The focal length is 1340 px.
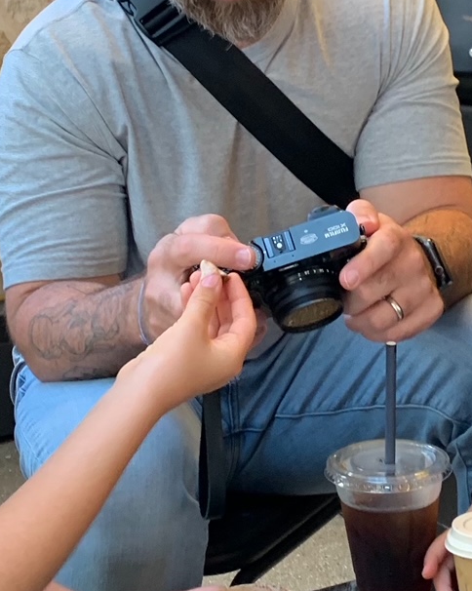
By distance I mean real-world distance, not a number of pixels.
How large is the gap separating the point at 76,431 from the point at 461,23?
143cm

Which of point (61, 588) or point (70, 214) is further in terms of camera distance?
point (70, 214)

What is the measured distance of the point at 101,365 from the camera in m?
1.65

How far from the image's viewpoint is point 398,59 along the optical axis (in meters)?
1.83

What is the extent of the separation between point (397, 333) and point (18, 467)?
5.64ft

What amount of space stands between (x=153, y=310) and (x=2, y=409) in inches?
66.8

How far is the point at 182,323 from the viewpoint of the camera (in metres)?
1.14

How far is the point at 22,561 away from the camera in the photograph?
1020mm

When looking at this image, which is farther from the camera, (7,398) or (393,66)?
(7,398)

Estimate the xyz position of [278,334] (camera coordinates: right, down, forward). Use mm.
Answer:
(55, 49, 1764)

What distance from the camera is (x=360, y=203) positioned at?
150 cm

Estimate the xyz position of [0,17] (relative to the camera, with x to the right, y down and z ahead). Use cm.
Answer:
(-58, -68, 325)

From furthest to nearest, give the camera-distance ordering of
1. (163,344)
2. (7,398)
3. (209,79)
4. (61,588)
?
(7,398) > (209,79) > (61,588) > (163,344)

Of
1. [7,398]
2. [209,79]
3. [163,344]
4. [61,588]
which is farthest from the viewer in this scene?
[7,398]

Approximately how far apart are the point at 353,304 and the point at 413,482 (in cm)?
25

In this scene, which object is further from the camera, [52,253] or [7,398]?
[7,398]

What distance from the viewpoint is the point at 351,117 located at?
181 cm

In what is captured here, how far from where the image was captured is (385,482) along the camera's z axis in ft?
4.32

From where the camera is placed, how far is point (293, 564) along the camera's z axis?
2535 millimetres

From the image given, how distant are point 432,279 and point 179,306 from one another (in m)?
0.34

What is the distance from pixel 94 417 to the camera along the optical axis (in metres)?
1.09

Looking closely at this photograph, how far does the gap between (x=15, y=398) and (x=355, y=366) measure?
1.47 feet

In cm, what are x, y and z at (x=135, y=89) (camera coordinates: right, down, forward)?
(-13, -27, 172)
